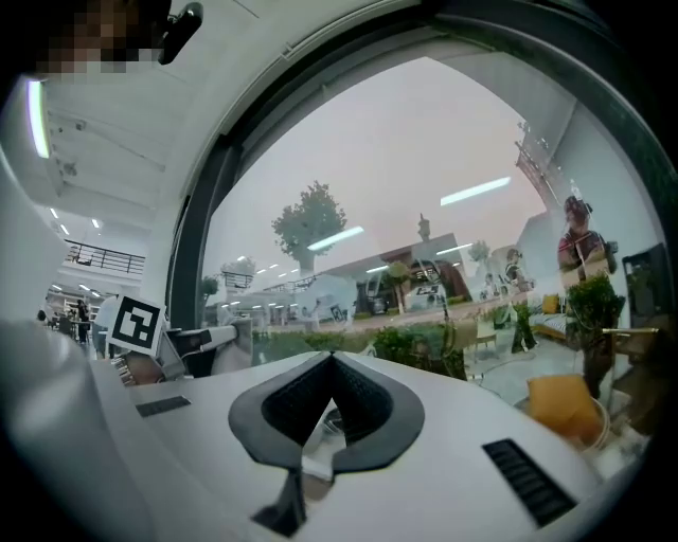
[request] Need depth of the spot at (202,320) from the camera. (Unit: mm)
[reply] Around 641mm.
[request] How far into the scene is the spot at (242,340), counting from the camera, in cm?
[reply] Around 24.8cm.
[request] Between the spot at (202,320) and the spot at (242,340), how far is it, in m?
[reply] Around 0.642m.
